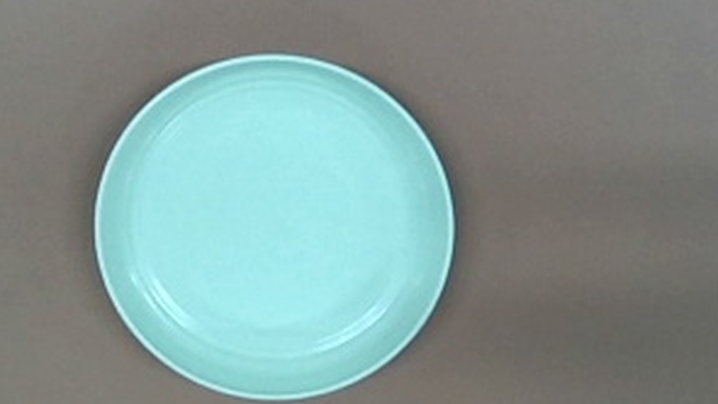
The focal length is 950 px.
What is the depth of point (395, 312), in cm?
54.2
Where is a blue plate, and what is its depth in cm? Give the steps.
Pixel: (276, 222)
Opposite edges: (96, 227), (453, 227)
Size in pixels = 453 - 96 = 357 px
Real size: about 19.9 cm
Depth = focal length * real size / size in pixels = 950 * 19.9 / 357 = 53.0 cm
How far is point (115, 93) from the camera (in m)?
0.53
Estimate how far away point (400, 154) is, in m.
0.52
